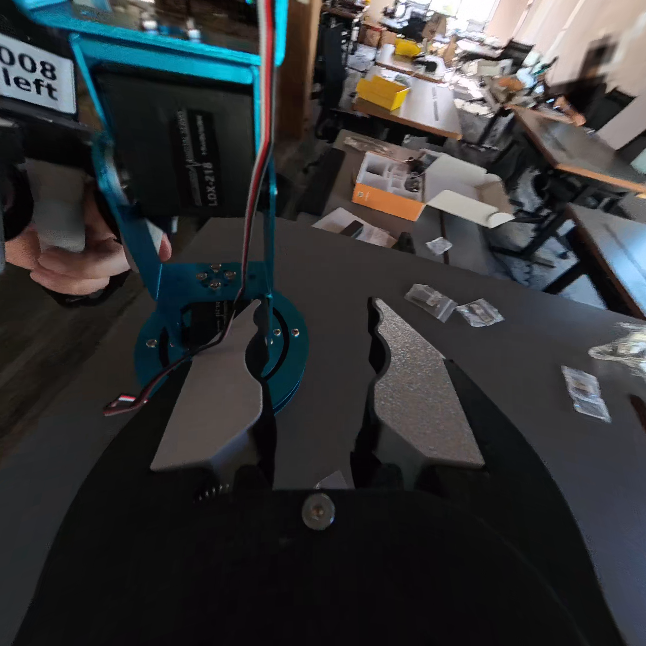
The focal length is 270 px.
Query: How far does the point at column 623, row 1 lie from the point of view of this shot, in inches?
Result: 158.4 in
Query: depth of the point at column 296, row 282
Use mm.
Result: 350 mm
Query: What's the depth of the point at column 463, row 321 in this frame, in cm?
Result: 35.9 cm
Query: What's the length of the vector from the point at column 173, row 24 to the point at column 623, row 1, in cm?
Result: 759.9 cm
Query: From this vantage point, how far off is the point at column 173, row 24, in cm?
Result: 8.6 cm
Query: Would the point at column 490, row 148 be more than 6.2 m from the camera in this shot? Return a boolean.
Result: false
